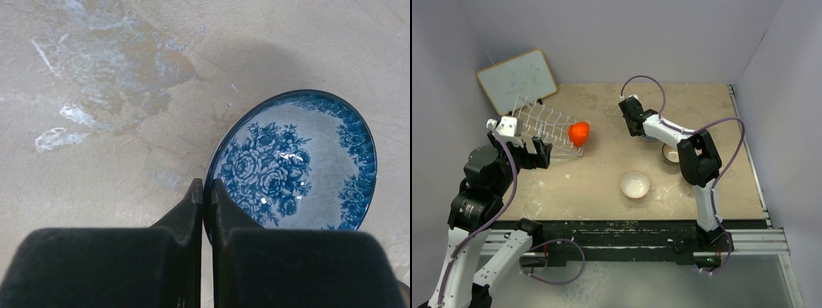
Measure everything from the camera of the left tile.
Which object, the spot at pixel (151, 283) or the blue-and-white patterned bowl at (301, 160), has more distance to the camera?
The blue-and-white patterned bowl at (301, 160).

From the camera's point of view, how much farther is the spot at pixel (140, 212) than the spot at pixel (265, 125)? Round it.
About 0.03 m.

Camera-to-spot at pixel (49, 71) range? Round it.
About 0.15 m.

When you look at this photo, can you tell me which of the two, the spot at pixel (22, 37) or the spot at pixel (395, 190), is positioned farther away from the camera that took it?
The spot at pixel (395, 190).

I'd like the distance from the camera to the spot at pixel (200, 23). Round it.
About 0.17 m.

The blue-and-white patterned bowl at (301, 160) from the spot at pixel (49, 71), distance? Round it.
About 0.18 m.

